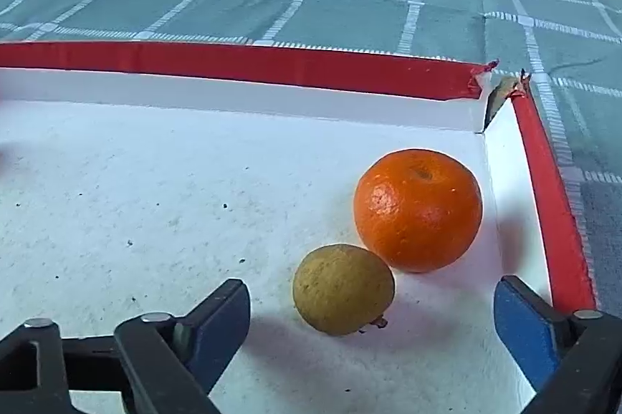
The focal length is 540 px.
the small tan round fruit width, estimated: 2.9 centimeters
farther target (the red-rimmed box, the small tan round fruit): the red-rimmed box
